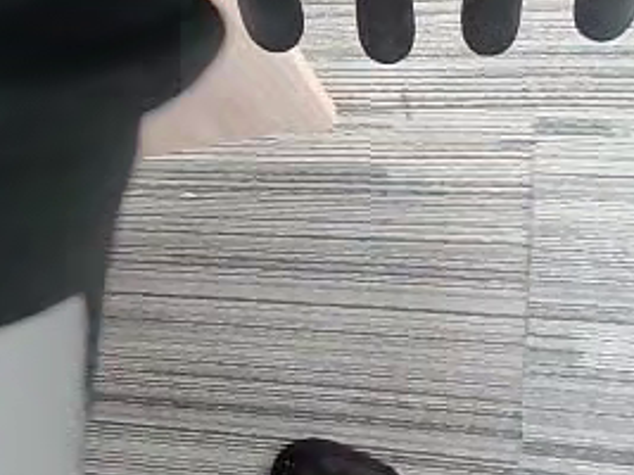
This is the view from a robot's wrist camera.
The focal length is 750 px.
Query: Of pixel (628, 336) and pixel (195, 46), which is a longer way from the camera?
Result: Pixel (628, 336).
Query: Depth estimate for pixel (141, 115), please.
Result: 66 millimetres.
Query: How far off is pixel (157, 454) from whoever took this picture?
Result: 607 millimetres.
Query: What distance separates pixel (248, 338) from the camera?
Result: 624 millimetres.
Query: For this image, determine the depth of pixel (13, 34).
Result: 53 millimetres.
